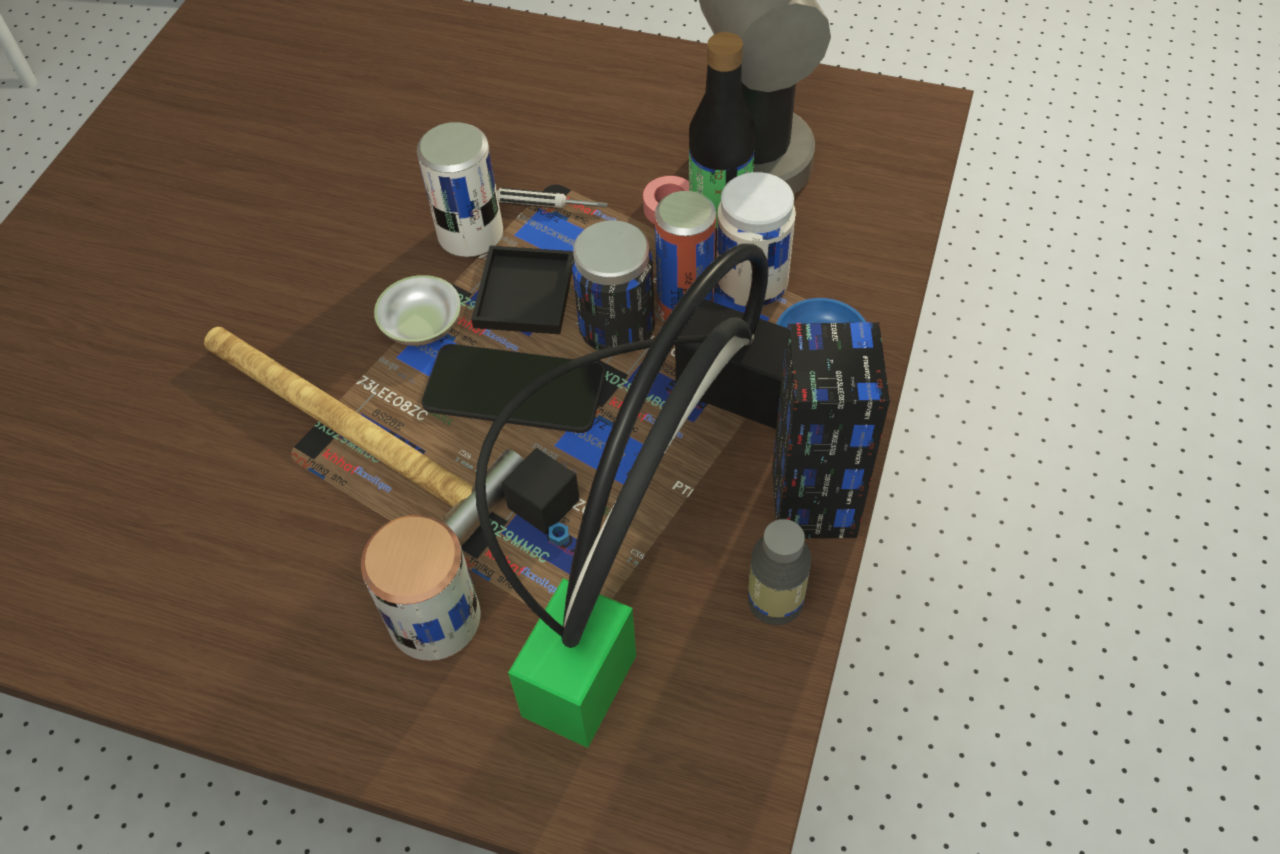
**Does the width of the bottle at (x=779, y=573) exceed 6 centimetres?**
no

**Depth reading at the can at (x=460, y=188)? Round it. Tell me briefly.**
It's roughly 112 centimetres from the lens.

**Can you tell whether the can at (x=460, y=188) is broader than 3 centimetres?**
yes

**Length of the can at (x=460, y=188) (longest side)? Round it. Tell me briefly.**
It measures roughly 13 centimetres.

